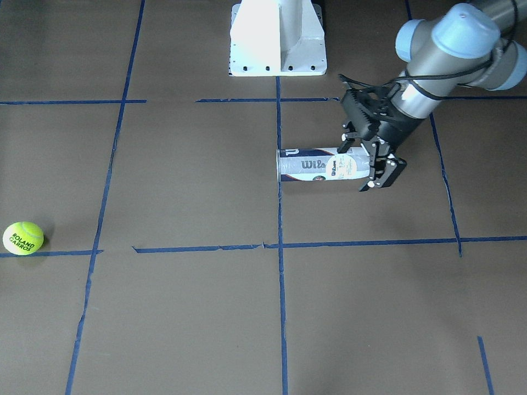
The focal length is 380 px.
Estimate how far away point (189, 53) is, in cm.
104.8
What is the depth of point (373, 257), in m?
0.83
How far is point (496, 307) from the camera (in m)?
0.80
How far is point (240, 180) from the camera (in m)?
0.89
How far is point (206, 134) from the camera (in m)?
0.94
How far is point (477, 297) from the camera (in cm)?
80.7
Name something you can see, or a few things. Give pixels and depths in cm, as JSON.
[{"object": "Roland Garros tennis ball", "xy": [24, 238], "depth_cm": 75.8}]
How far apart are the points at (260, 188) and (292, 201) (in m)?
0.08
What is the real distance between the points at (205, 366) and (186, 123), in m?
0.57
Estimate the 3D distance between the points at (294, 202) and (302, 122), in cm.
22.5
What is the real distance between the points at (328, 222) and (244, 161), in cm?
25.3
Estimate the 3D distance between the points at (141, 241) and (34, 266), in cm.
21.6
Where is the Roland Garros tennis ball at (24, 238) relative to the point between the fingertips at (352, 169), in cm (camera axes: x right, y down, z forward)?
-65.1, 13.4, 3.6
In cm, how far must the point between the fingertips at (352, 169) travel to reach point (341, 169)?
12.9
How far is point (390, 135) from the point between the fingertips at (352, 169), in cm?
13.3
